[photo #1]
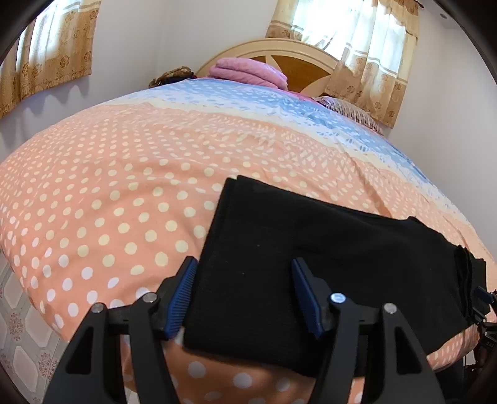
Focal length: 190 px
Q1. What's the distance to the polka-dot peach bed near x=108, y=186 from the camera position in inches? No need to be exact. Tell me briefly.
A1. 6 inches or so.

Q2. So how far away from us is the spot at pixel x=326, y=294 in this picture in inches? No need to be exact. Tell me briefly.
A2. Close to 3 inches.

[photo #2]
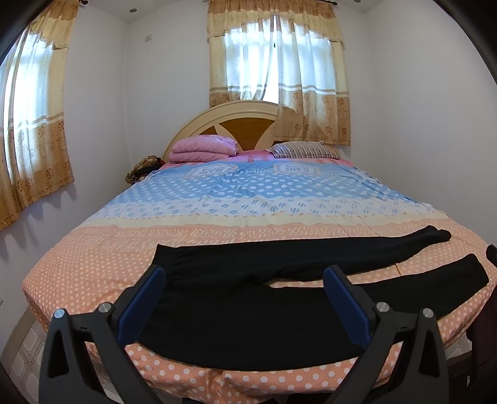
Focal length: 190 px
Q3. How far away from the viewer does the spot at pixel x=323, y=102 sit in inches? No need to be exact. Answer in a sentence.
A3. The depth is 63 inches.

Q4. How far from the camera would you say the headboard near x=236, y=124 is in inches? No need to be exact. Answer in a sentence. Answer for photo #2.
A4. I'd estimate 70 inches.

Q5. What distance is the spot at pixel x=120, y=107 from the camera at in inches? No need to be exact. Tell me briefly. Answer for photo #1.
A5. Maybe 13 inches.

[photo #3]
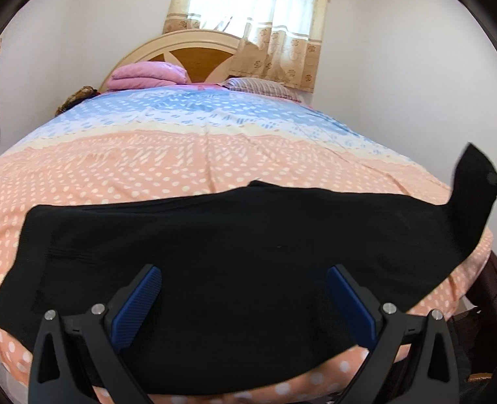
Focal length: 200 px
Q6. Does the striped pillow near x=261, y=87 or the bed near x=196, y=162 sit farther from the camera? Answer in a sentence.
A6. The striped pillow sits farther back.

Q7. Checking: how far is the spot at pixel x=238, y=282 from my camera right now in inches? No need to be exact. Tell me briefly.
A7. Estimated at 5 inches.

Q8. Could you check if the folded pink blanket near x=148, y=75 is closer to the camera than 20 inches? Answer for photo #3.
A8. no

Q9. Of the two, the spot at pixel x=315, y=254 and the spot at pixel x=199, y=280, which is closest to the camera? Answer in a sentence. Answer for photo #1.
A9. The spot at pixel x=199, y=280 is the nearer one.

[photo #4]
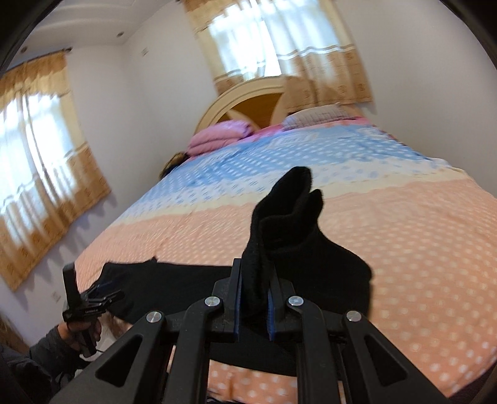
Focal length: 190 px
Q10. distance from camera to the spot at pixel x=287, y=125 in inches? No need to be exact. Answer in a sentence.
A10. That's 56 inches.

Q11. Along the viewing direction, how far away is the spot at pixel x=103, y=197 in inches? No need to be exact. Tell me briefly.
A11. 60 inches, roughly.

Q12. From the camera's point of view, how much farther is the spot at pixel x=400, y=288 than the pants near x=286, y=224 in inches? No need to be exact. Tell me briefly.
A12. 1 inch.

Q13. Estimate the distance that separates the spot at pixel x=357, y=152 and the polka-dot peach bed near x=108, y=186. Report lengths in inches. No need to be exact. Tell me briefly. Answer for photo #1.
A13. 20 inches or so.

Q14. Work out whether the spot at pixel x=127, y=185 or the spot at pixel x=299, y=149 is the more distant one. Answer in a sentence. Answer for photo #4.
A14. The spot at pixel x=127, y=185 is the farther one.

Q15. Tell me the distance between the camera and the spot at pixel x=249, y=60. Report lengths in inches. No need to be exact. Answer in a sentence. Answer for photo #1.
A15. That's 43 inches.

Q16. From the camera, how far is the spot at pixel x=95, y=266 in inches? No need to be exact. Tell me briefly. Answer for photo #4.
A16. Depth: 22 inches.

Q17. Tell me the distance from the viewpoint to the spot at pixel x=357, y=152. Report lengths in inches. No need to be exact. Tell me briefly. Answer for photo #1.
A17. Depth: 16 inches.

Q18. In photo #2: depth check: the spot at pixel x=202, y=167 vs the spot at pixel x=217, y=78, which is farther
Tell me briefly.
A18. the spot at pixel x=217, y=78

